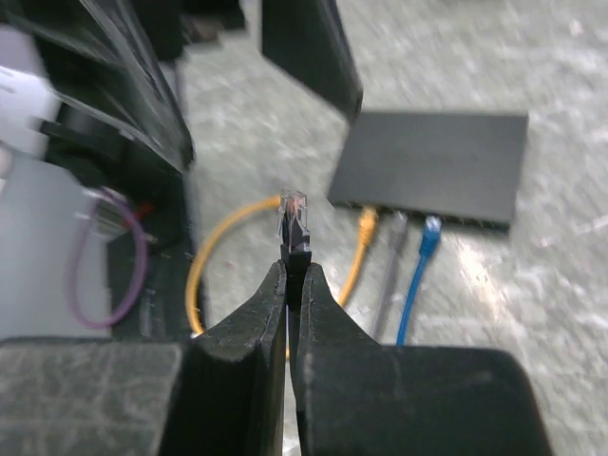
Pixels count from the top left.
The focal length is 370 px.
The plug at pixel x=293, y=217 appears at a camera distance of 132 millimetres.
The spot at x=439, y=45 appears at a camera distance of 400 millimetres.
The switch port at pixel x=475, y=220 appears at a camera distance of 300 millimetres.
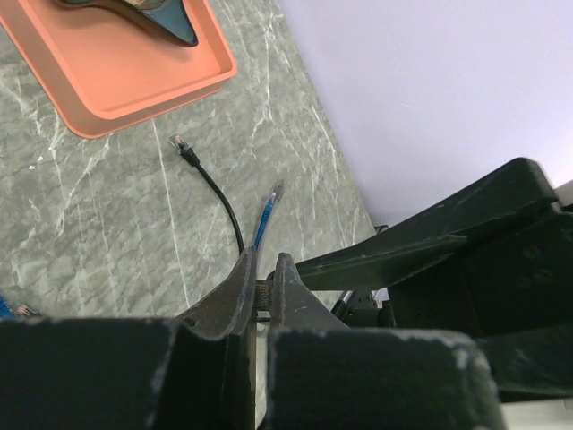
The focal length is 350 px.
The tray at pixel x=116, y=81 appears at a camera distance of 352 millimetres.
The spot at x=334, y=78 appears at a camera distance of 709 millimetres.
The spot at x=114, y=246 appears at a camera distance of 330 millimetres.
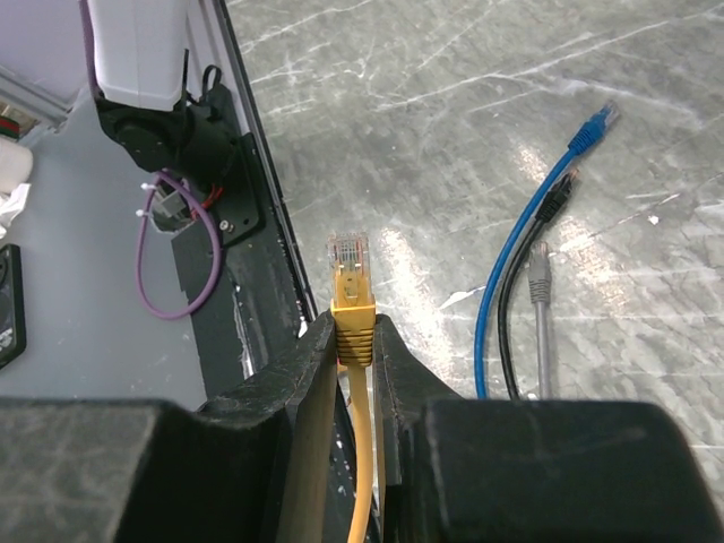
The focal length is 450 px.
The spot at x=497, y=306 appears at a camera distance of 319 millimetres.
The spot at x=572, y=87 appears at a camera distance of 337 millimetres.
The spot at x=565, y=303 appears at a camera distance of 301 millimetres.
